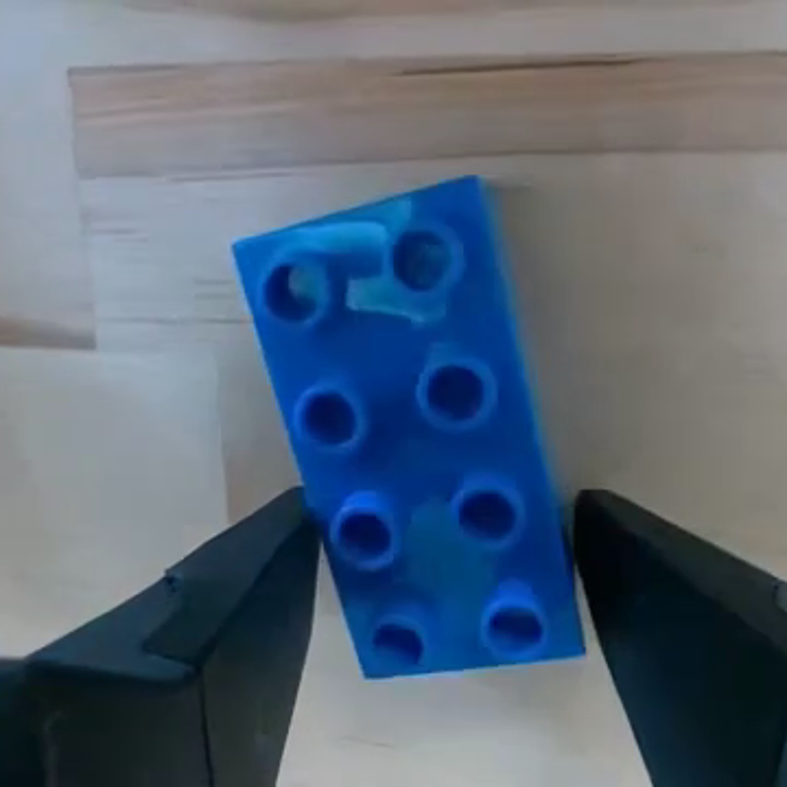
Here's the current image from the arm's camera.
Prompt: What planar move lines the claw up with the blue block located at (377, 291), no forward motion? Answer in a sentence.
Response: To point right at the blue block, I need to shift 1.3 centimetres to the left and 3.9 centimetres up.

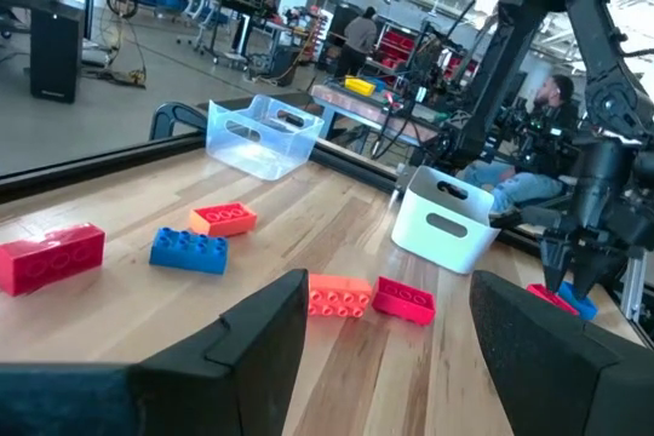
Prompt: What planar move lines the claw up with the orange block located at (340, 294), no forward motion? Answer in a sentence.
Response: To point right at the orange block located at (340, 294), I need to shift 3.0 centimetres to the left and 13.2 centimetres down.

